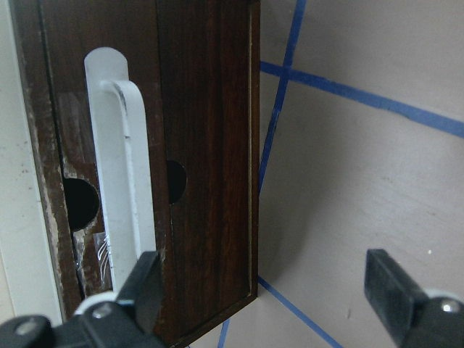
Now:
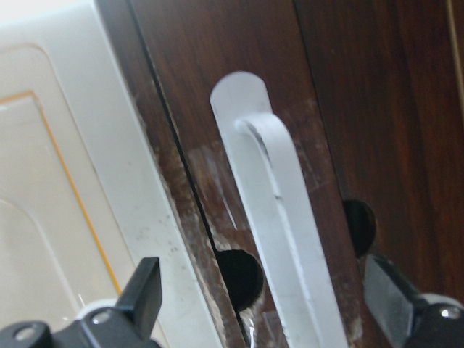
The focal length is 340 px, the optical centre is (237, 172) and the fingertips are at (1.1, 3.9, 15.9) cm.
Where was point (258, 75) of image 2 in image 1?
[123, 55]
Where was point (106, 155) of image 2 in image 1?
out of view
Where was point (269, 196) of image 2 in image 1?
[117, 141]
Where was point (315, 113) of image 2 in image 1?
[158, 93]
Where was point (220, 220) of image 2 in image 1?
[73, 153]
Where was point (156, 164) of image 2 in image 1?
[26, 96]
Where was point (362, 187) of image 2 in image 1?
[181, 153]
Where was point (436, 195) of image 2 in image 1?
[226, 170]
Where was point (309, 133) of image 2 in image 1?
[151, 105]
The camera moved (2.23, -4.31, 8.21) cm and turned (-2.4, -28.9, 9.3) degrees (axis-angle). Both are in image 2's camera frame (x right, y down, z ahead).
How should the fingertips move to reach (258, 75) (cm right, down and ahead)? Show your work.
Same point in image 1: (123, 55)
Lens distortion: small
Without the rotation = (123, 55) rotated by (2.4, 28.9, -9.3) degrees = (280, 50)
Shift in y = 50 - 75 = -25 px
Pixels from centre = 50 - 172 = -122 px
Depth = (focal length * move down - pixels from centre * move ahead) / shift = (340 * (-4.31) - (-122) * 8.21) / (-25) = (-1465.4 - (-1001.62)) / (-25) = -463.78 / (-25) = 18.6 cm
Right of the camera = (x - centre x) * depth / focal length = (258 - 237) * 18.6 / 340 = 1.1 cm
Down from the camera = (y - centre y) * depth / focal length = (75 - 172) * 18.6 / 340 = -5.3 cm
From the fingertips = (right, down, depth) - fingertips = (1.1, -5.3, 18.6) - (1.1, 3.9, 15.9) = (0.0, -9.2, 2.7) cm
If I closed now, would that point be between the fingertips? no
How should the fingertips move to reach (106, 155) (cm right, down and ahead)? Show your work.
Same point in image 1: out of view, so can't triangulate
Estimated depth ≈ 17.8 cm
Right of the camera = (x - centre x) * depth / focal length = (106 - 237) * 17.8 / 340 = -6.9 cm
Down from the camera = (y - centre y) * depth / focal length = (155 - 172) * 17.8 / 340 = -0.9 cm
From the fingertips = (right, down, depth) - fingertips = (-6.9, -0.9, 17.8) - (1.1, 3.9, 15.9) = (-8.0, -4.8, 1.9) cm
If I closed now, would that point be between the fingertips? no
